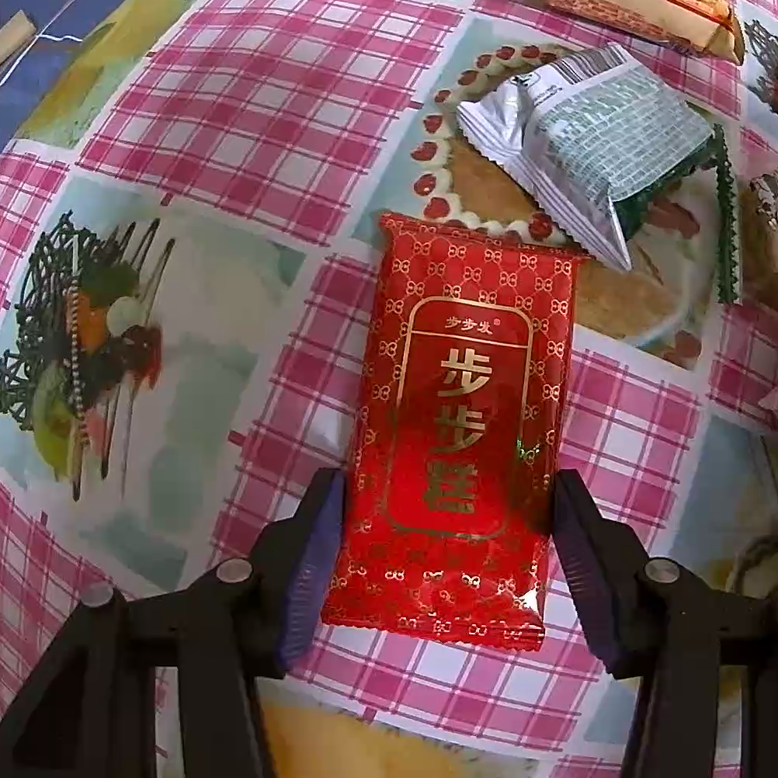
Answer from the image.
Prompt: How far into the scene is the red snack packet at (470, 324), counting from the camera?
Response: ~4.8 in

Prompt: Ignore everything else; how wide is the red snack packet at (470, 324)?
Response: ~2.0 in

